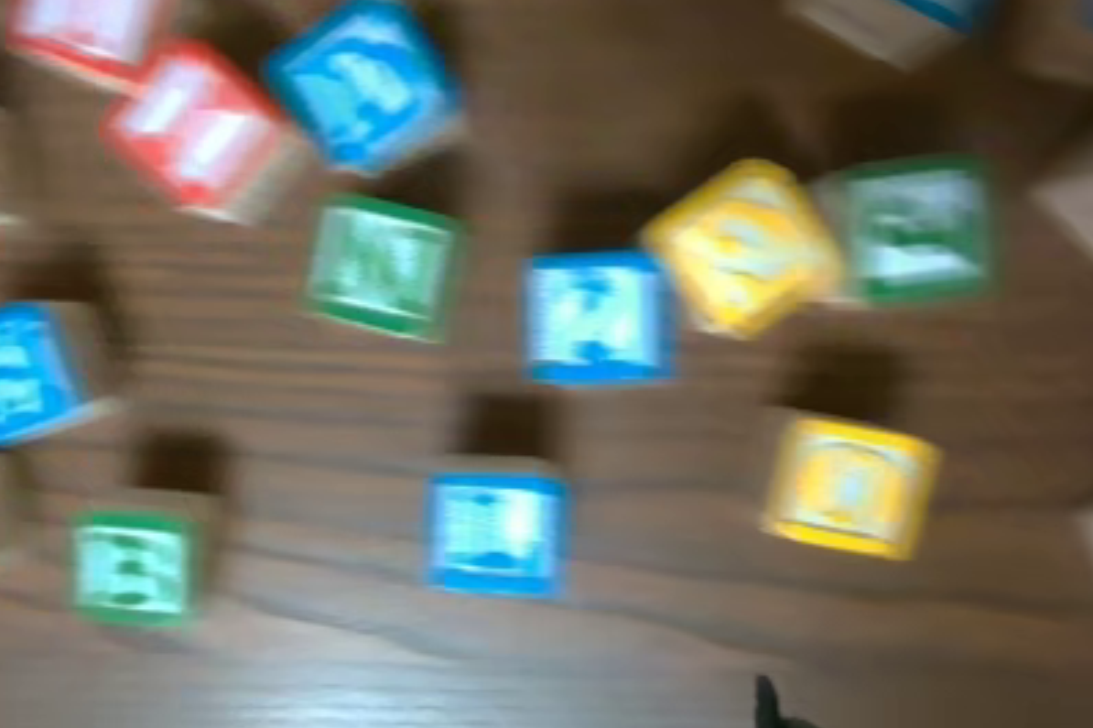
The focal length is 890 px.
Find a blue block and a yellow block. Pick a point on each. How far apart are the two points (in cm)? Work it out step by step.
Blue block: at (600, 314), depth ≈ 21.3 cm
Yellow block: at (858, 471), depth ≈ 21.4 cm
Difference in the image plane ≈ 7.3 cm
Depth difference = 21.4 - 21.3 = 0.1 cm
Straight-line distance = √(difference in the image plane² + depth difference²) = √(7.3² + 0.1²) = 7.3 cm
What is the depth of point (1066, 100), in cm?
22.3
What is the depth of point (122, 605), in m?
0.237
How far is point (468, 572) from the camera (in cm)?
22.8
